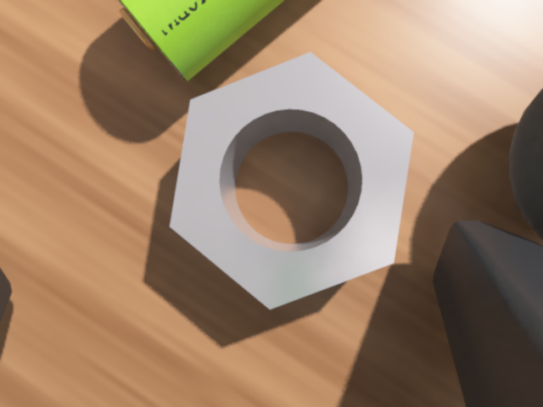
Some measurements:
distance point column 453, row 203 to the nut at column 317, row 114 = 4 cm
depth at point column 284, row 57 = 10 cm
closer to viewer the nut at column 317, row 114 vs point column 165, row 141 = the nut at column 317, row 114
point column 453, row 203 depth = 9 cm
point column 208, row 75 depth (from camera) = 10 cm
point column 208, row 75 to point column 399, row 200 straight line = 5 cm
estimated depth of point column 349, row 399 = 9 cm
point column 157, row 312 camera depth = 10 cm
